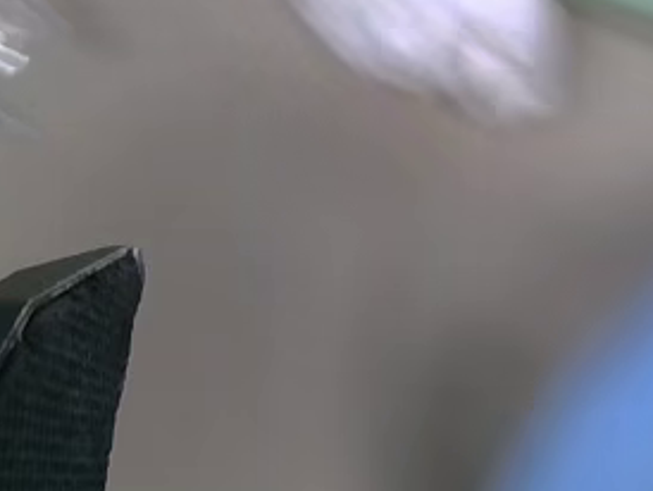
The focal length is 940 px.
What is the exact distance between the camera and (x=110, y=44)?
21.2cm

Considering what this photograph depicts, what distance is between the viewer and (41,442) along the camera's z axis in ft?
0.25

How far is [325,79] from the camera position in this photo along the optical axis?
203 millimetres

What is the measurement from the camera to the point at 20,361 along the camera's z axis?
7.3 cm

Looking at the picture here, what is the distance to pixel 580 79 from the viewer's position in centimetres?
19.8

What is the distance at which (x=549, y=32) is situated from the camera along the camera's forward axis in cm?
20.3

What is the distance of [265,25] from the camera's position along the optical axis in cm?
21.1

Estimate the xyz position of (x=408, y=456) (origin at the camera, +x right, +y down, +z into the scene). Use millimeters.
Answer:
(15, 36, 163)

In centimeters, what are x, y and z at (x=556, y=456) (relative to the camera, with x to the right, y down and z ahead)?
(3.9, 3.6, 15.9)

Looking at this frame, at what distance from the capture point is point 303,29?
209mm

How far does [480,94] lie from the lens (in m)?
0.20
